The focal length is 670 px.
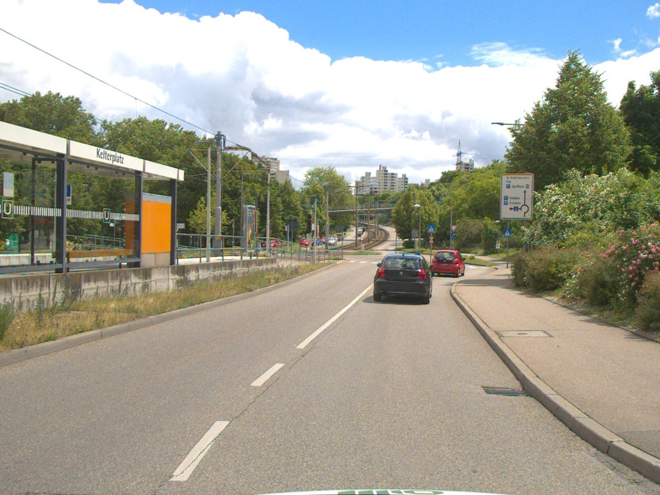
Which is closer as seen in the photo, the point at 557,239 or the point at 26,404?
the point at 26,404

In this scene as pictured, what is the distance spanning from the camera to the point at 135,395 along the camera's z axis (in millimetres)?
6847

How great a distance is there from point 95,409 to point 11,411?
718 mm

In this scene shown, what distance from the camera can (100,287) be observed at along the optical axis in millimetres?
15343

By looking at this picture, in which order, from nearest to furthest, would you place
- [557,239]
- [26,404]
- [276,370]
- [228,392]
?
[26,404] → [228,392] → [276,370] → [557,239]

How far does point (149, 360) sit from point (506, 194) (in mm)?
22767

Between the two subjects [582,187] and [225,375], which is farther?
[582,187]

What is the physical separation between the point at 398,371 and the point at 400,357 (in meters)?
1.02

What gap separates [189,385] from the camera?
7458 mm

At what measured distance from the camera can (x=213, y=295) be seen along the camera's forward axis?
17.6 m

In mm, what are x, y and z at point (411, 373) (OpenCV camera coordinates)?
(1048, 1544, 8497)

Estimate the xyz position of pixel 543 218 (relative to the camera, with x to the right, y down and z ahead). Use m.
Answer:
(8.68, -1.11, 26.75)

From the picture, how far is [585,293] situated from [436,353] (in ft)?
28.3

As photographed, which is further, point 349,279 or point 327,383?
point 349,279

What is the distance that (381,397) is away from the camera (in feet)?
23.2

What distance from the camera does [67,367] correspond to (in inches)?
331

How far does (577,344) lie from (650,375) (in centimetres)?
277

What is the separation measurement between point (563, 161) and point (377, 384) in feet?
85.1

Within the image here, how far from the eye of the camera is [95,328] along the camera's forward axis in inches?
425

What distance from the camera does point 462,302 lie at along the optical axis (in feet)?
63.5

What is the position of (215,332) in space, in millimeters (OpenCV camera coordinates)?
(-2046, 1456, 12075)

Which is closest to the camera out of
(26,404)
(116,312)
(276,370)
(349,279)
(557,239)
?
(26,404)

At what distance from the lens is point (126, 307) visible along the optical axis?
13792mm
